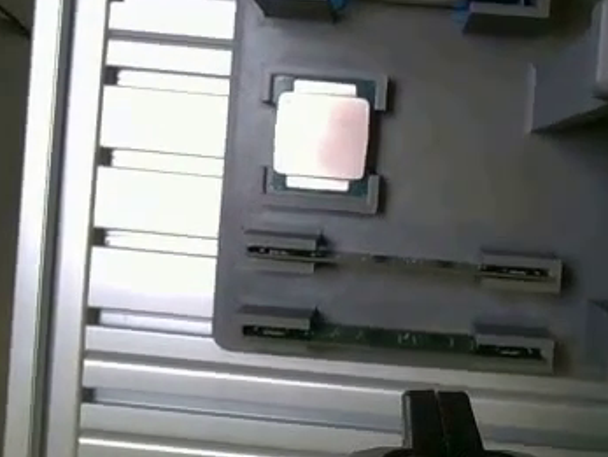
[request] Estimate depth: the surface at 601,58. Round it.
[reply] The camera is 18 cm from the surface at 601,58.
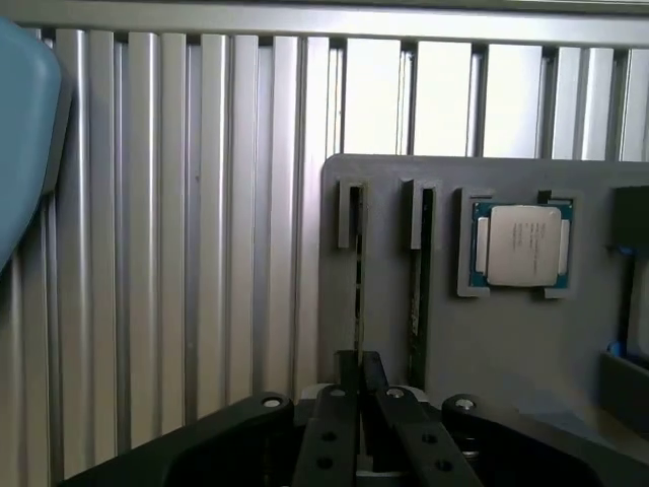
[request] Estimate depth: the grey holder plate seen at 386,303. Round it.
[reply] The camera is 22 cm from the grey holder plate seen at 386,303.
